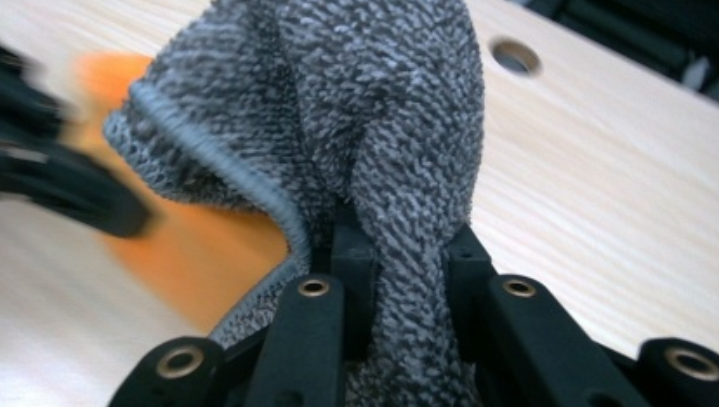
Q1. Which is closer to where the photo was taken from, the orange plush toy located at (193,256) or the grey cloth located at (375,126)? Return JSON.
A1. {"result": "grey cloth"}

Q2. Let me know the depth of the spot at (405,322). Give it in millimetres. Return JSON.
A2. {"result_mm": 74}

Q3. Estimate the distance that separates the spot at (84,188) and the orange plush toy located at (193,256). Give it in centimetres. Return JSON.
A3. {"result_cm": 8.4}

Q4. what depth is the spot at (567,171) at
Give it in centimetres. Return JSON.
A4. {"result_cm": 28.8}

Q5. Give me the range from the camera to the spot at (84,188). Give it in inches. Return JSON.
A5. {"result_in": 4.9}

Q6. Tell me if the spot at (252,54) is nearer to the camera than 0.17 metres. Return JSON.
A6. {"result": true}

